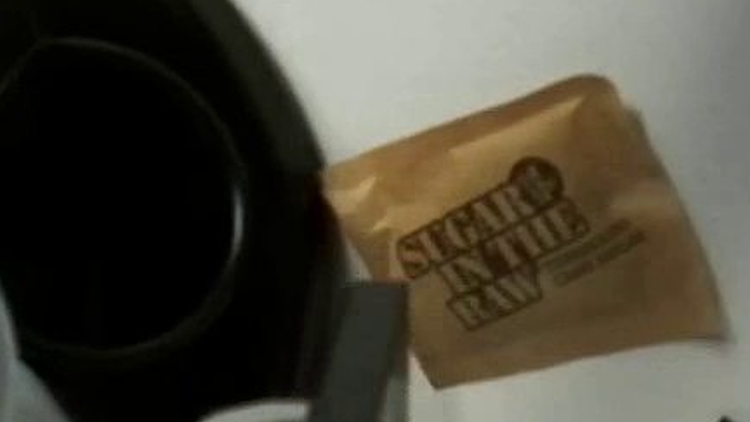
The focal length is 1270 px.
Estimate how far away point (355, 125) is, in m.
0.231
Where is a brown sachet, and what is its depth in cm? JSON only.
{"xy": [509, 211], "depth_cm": 22.3}
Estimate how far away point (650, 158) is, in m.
0.213
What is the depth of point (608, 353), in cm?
22.9
